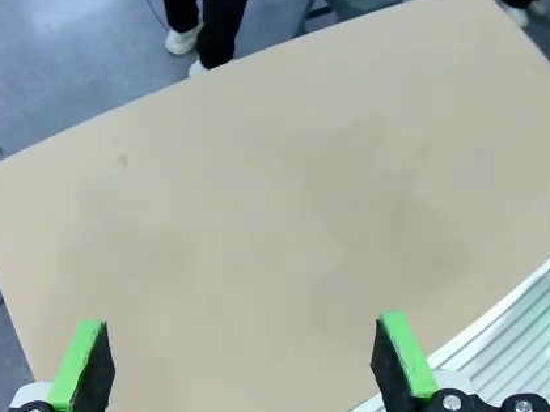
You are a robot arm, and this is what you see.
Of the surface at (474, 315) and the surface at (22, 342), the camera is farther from the surface at (474, 315).
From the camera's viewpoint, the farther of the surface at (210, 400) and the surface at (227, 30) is the surface at (227, 30).
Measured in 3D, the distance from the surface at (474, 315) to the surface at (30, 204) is 726 millimetres.
